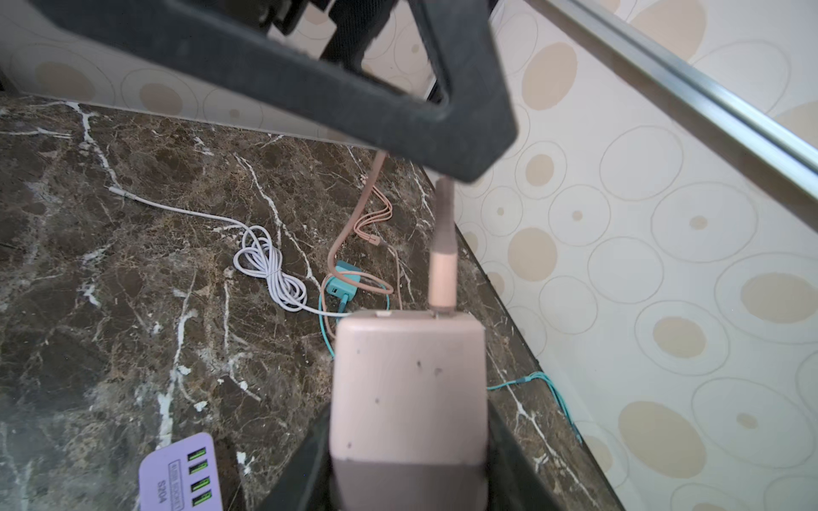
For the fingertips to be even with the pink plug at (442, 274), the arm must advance 0.7 cm.
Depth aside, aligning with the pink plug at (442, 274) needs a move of 1.0 cm right and 4.7 cm up.
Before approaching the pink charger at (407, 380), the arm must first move 0.1 cm right and 2.8 cm up.
